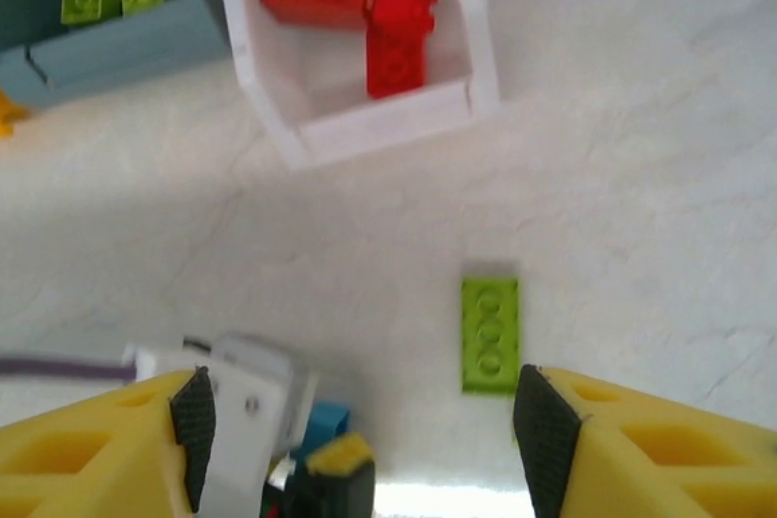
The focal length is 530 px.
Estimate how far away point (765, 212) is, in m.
0.265
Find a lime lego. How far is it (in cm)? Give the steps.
Position in the image: (490, 334)
Edges: (490, 275), (490, 393)
Span in pixels = 393 − 275 = 118 px
True span ≈ 6.3 cm
Depth = focal length × true span / span in pixels = 530 × 6.3 / 118 = 28.3 cm
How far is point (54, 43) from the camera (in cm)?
31.1
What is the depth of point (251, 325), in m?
0.329
